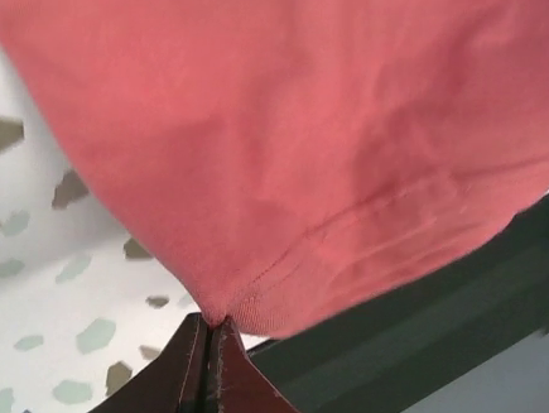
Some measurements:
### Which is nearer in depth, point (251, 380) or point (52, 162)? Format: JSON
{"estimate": "point (251, 380)"}

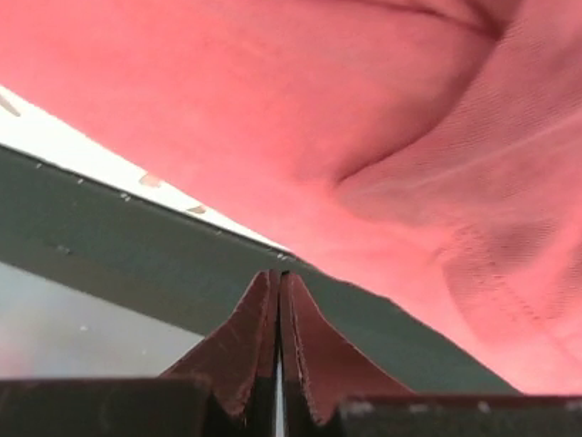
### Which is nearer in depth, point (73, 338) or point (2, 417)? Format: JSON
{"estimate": "point (2, 417)"}

